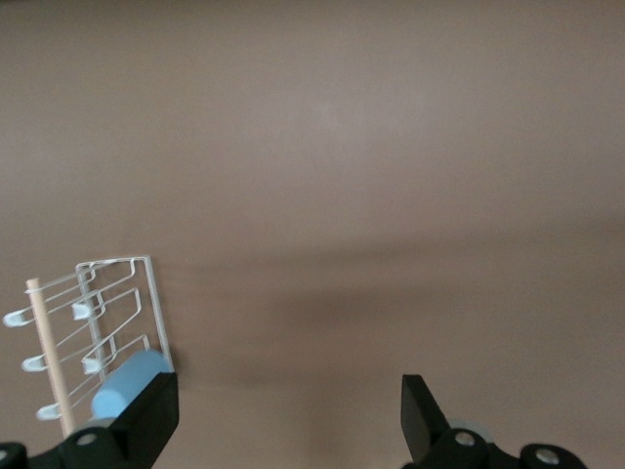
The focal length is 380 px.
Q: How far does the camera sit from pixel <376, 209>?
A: Approximately 596 mm.
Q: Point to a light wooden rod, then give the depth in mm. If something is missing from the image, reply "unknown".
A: <48, 361>, 503 mm
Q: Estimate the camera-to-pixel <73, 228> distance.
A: Approximately 654 mm.
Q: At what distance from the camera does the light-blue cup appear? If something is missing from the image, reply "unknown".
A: Approximately 552 mm.
